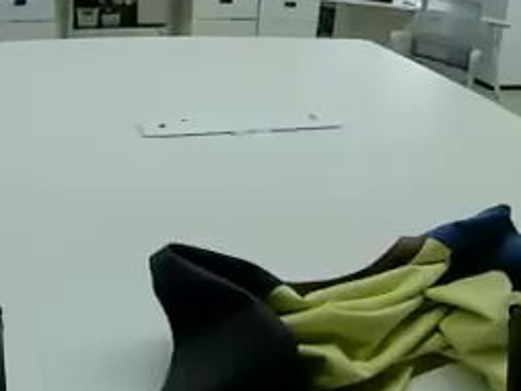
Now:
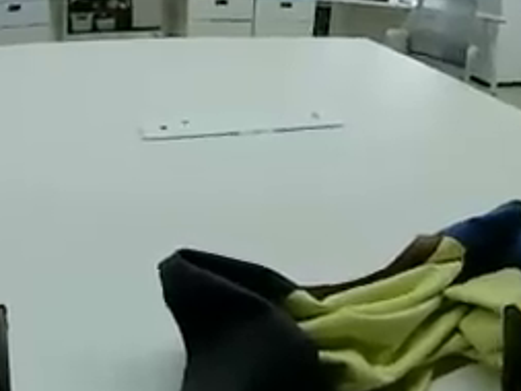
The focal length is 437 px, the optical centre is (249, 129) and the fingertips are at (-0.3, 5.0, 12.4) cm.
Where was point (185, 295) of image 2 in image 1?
[174, 288]
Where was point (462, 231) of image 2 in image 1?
[446, 234]
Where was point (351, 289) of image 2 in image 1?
[333, 286]
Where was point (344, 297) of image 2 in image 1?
[327, 293]
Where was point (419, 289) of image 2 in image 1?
[400, 288]
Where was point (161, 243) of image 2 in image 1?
[154, 238]
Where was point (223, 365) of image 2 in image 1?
[208, 355]
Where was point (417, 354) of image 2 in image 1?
[395, 352]
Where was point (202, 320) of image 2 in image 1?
[190, 312]
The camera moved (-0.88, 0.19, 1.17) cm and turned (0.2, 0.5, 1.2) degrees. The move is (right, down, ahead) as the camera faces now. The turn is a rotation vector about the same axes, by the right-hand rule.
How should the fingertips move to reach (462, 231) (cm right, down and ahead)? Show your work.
Same point in image 1: (446, 234)
Lens distortion: too large to triangulate
Estimated depth: about 30.2 cm
Right of the camera: about 16.5 cm
Down from the camera: about 7.9 cm
Offset = (right, down, depth) - fingertips = (16.5, 7.9, 30.2) - (-0.3, 5.0, 12.4) = (16.8, 2.9, 17.8) cm
Between the fingers? no
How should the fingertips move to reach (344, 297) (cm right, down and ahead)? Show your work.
Same point in image 1: (327, 293)
Lens distortion: too large to triangulate
Estimated depth: about 24.9 cm
Right of the camera: about 5.9 cm
Down from the camera: about 10.3 cm
Offset = (right, down, depth) - fingertips = (5.9, 10.3, 24.9) - (-0.3, 5.0, 12.4) = (6.2, 5.3, 12.5) cm
Between the fingers? no
